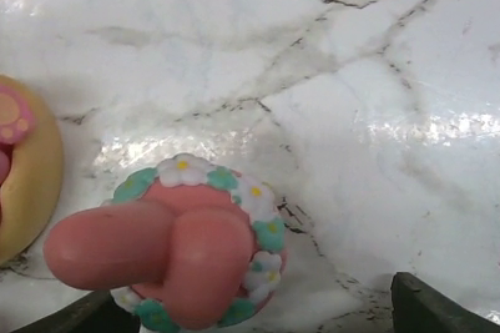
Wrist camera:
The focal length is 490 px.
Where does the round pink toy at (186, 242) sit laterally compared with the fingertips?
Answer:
Left: 0.012 m.
